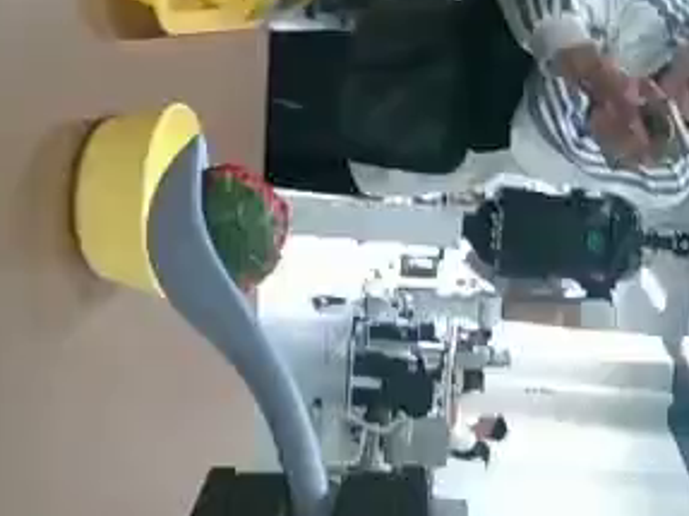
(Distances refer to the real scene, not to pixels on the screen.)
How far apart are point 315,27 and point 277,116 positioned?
0.181 meters

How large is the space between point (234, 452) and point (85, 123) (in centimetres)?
48.8

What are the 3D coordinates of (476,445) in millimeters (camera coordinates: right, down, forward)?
(965, 1360, 6803)

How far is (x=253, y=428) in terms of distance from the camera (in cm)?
101.6

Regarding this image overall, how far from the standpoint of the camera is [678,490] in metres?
6.597

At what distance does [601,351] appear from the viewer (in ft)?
23.041

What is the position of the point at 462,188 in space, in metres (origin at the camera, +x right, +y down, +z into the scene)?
(0.218, -0.130, 1.710)

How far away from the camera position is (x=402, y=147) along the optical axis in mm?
1609

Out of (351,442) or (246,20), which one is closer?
(246,20)

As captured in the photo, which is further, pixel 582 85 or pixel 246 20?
pixel 582 85

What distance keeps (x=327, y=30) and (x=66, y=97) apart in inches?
48.22

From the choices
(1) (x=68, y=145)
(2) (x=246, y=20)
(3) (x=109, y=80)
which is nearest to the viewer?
(1) (x=68, y=145)

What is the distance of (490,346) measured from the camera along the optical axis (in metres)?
7.063

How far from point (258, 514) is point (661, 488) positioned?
23.135 ft

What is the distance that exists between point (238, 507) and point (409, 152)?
58.52 inches

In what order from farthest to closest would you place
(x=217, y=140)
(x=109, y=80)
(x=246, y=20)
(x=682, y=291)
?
1. (x=682, y=291)
2. (x=217, y=140)
3. (x=246, y=20)
4. (x=109, y=80)

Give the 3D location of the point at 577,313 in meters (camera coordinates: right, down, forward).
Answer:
(0.643, 0.151, 2.555)

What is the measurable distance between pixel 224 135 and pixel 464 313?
6.112 feet

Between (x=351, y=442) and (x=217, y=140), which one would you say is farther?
(x=351, y=442)

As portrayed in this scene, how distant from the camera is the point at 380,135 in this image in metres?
1.624

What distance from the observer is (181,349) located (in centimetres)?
74.9

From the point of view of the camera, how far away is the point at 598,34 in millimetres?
1423

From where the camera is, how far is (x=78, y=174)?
20.98 inches
